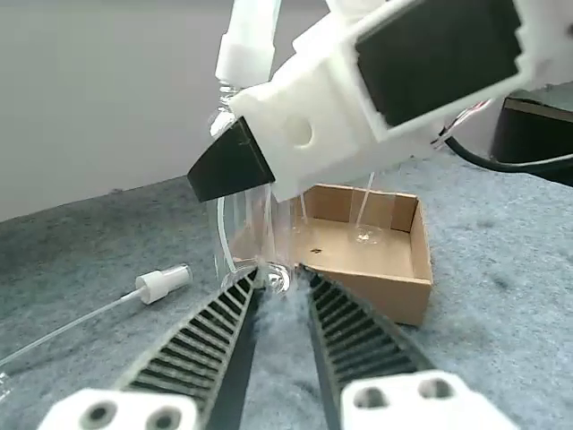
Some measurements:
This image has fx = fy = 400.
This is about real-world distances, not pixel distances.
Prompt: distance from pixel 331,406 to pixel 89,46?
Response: Approx. 18 in

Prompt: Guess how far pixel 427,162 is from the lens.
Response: Approx. 24 in

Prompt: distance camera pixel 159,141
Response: Approx. 20 in

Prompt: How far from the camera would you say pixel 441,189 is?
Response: Approx. 21 in

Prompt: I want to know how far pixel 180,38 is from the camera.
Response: Approx. 18 in

